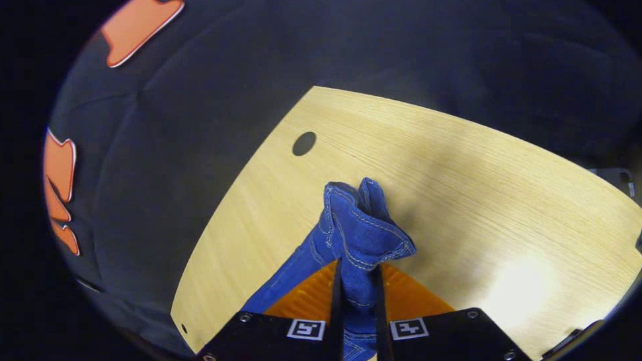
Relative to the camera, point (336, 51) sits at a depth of 16.0 inches.
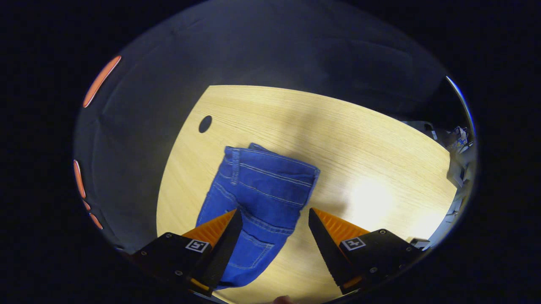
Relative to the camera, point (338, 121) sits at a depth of 7.4 inches.
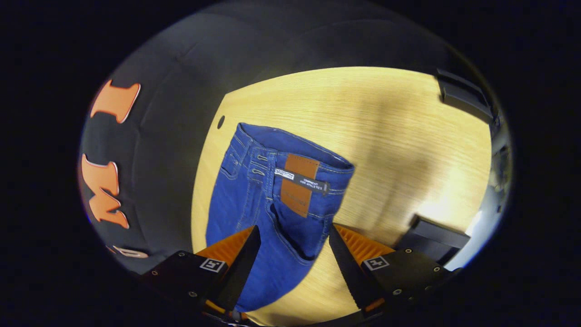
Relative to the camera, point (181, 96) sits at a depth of 13.9 inches.
